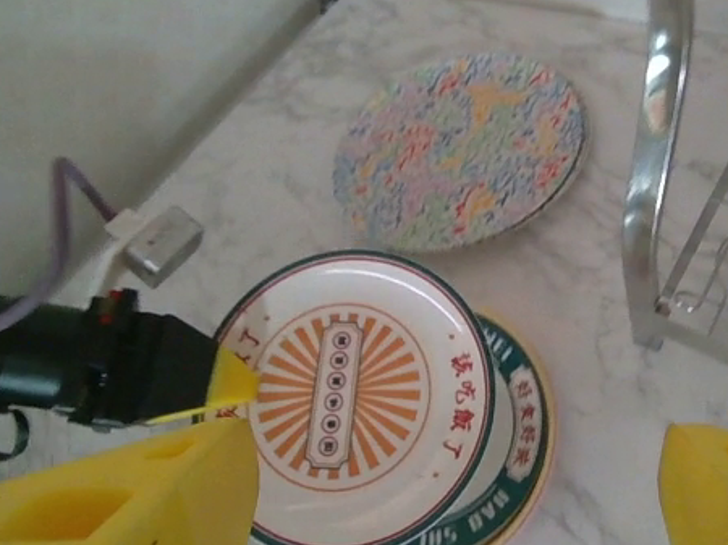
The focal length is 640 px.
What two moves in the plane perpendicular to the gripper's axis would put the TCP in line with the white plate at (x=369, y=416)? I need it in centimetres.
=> Move the gripper 5.4 centimetres to the left and 20.2 centimetres down.
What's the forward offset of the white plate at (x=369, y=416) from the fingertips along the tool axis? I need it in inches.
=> Approximately 8.8 inches.
